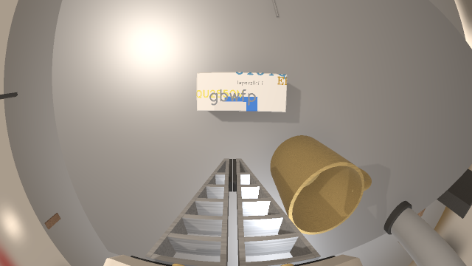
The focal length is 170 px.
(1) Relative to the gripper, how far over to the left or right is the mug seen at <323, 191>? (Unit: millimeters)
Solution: Right 109 mm.
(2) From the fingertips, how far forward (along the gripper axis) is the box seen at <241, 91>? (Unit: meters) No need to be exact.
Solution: 0.05 m.
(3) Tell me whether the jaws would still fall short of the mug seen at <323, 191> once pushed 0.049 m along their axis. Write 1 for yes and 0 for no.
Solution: 0
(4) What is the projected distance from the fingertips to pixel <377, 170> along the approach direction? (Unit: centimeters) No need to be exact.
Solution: 5 cm.
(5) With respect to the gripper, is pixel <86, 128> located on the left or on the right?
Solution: Left.
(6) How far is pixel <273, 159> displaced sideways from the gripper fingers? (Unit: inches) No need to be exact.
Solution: Right 2 in.
